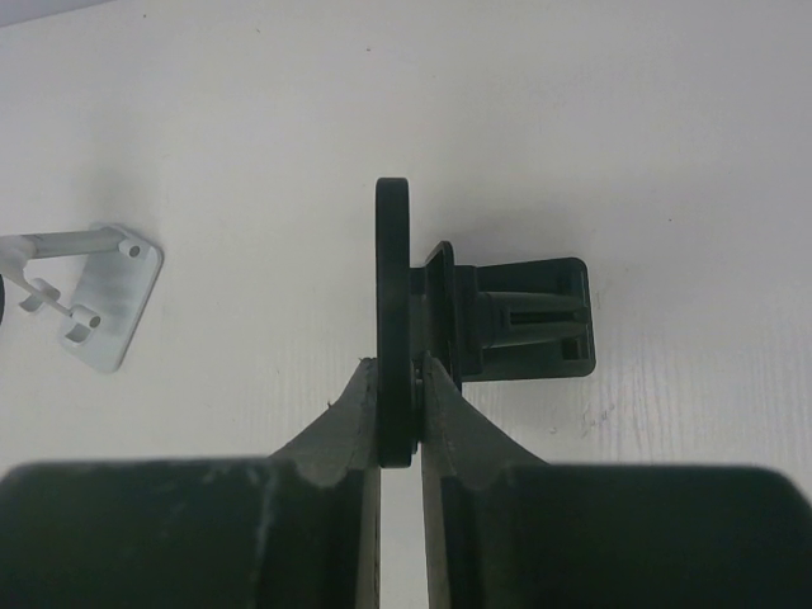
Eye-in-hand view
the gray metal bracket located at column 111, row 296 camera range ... 0.39 metres
